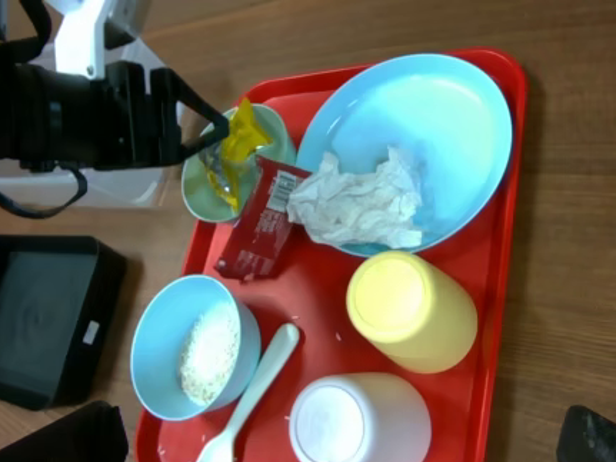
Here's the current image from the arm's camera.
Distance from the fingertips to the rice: 34 cm.
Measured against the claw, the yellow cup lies right.
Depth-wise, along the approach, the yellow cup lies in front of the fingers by 15 cm.
